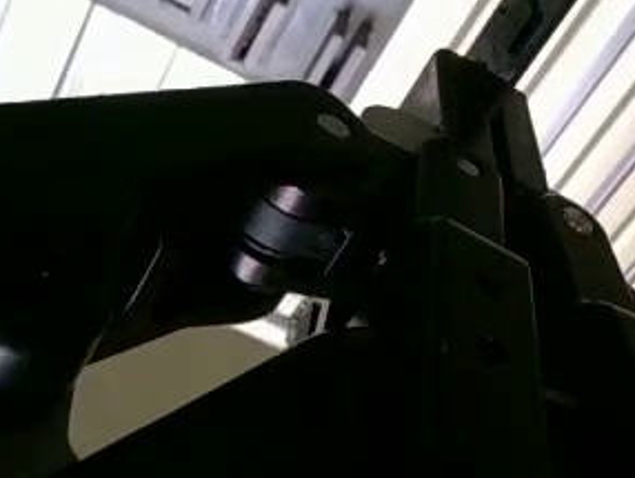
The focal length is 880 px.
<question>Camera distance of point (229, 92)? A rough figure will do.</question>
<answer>11 centimeters.</answer>
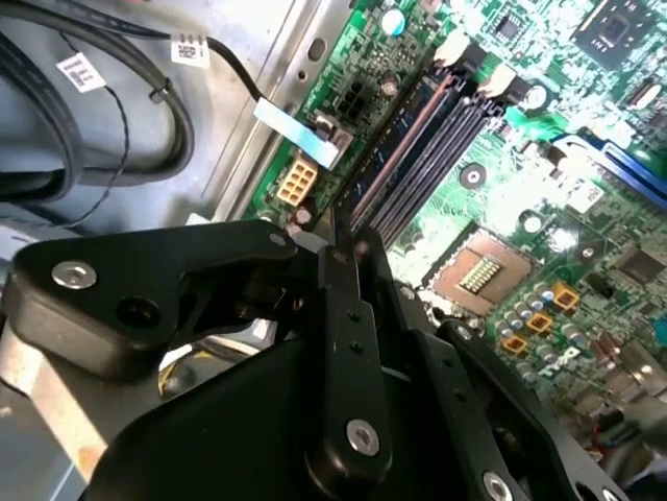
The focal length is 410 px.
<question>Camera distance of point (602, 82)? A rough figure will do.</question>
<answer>16 centimeters.</answer>
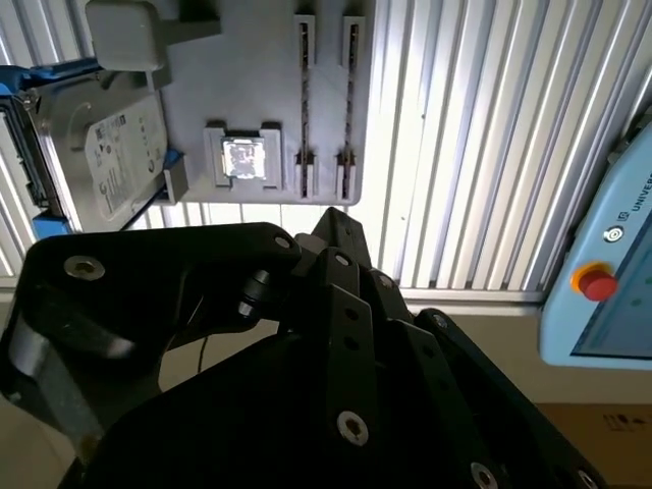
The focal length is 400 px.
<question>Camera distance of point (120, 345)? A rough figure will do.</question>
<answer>7 centimeters.</answer>
